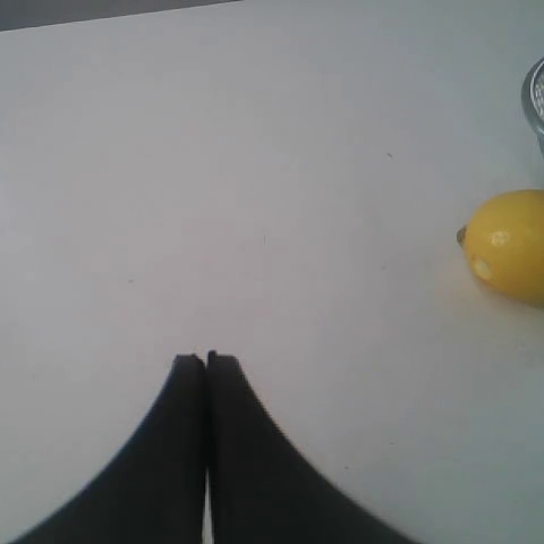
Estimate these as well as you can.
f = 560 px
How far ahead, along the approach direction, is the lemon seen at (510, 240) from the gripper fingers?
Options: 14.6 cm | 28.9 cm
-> 14.6 cm
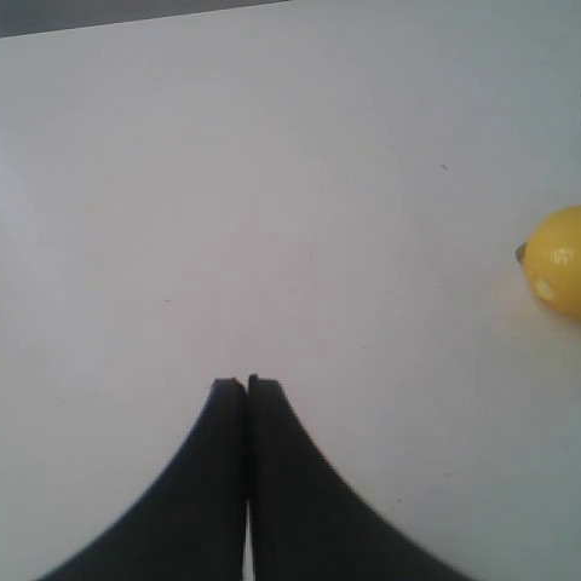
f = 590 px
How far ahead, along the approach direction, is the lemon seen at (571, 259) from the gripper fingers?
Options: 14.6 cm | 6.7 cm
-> 14.6 cm
